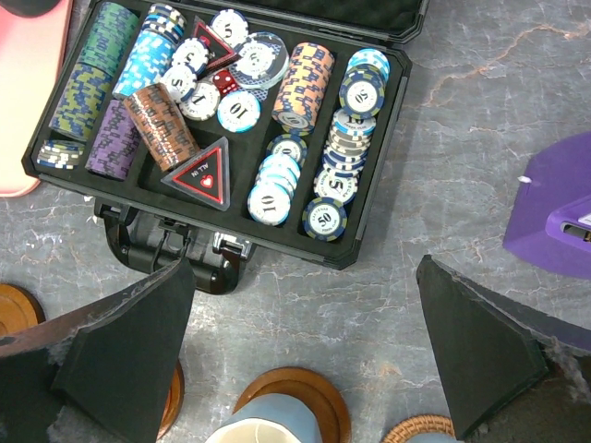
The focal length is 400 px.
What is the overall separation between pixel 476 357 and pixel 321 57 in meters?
0.314

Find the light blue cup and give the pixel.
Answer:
(261, 421)

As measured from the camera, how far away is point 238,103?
0.369 m

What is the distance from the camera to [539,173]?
0.350m

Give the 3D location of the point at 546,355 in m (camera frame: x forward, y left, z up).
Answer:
(0.069, -0.045, -0.024)

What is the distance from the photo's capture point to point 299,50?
1.171ft

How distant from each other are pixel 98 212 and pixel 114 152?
58 mm

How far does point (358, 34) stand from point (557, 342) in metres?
0.361

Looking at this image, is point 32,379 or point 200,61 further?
point 200,61

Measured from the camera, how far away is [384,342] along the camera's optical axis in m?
0.366

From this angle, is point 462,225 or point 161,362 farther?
point 462,225

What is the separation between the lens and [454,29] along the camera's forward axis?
41.8 centimetres

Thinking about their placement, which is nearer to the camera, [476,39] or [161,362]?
[161,362]

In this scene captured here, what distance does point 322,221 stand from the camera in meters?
0.354

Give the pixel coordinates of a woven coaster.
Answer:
[418,428]

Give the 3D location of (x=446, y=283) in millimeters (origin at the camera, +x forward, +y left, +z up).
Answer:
(119, -46, -19)

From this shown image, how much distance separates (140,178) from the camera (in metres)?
0.375

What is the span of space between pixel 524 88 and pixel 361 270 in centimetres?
25.1

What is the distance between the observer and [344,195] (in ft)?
1.173
